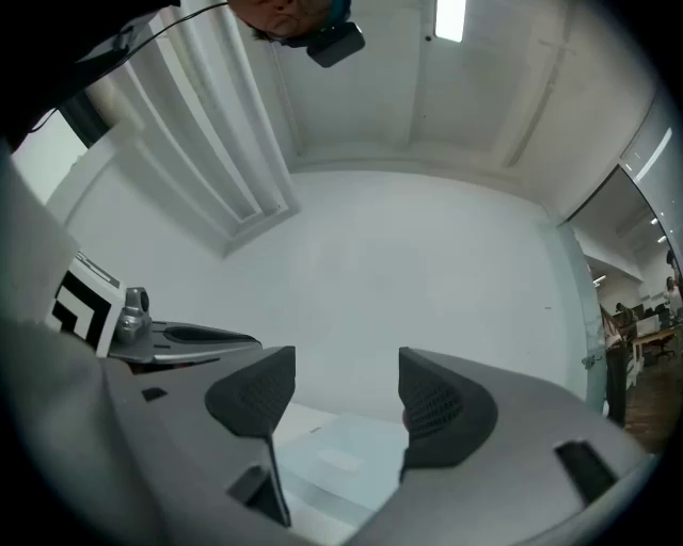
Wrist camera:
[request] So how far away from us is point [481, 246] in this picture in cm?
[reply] 79.8 cm
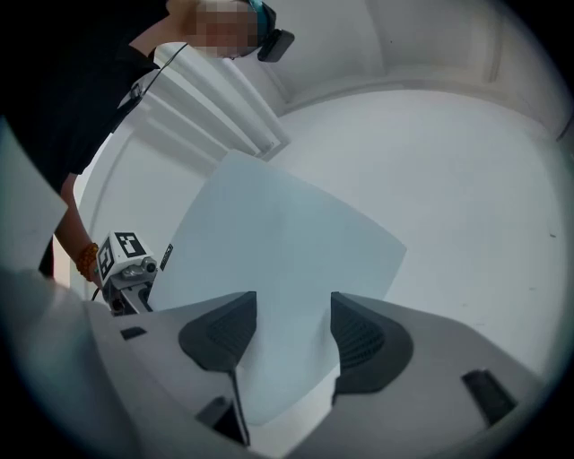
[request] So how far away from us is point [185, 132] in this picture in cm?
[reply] 73.4 cm
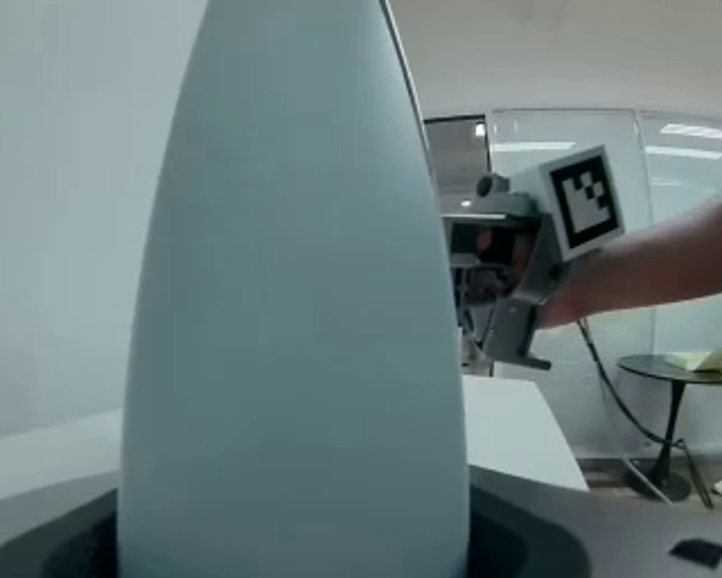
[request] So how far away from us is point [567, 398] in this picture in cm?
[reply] 221.9 cm
